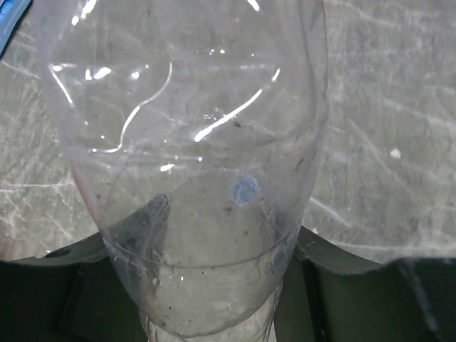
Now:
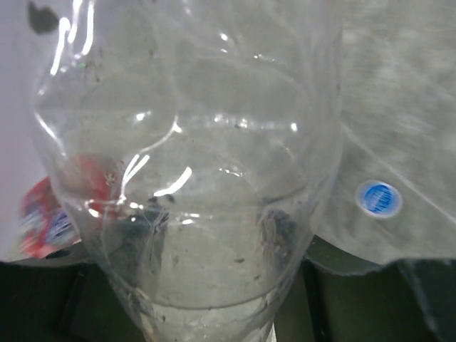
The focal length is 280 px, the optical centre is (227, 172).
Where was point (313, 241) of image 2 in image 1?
on the gripper
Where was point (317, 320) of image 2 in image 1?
on the gripper
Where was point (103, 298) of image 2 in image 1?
on the gripper
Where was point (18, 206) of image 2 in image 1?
out of view
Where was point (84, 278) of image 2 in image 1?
on the gripper
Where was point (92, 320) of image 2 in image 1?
on the gripper
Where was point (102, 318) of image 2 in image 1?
on the gripper
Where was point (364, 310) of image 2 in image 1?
on the gripper
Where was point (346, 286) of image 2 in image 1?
on the gripper
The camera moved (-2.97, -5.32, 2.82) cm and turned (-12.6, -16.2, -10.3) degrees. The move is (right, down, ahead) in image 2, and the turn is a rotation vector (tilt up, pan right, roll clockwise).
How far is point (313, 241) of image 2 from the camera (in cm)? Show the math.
Same point in image 1: it moves with the camera, so can't triangulate
Estimated depth ≈ 9.3 cm
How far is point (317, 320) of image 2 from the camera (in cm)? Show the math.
Same point in image 1: it moves with the camera, so can't triangulate
Estimated depth ≈ 6.4 cm
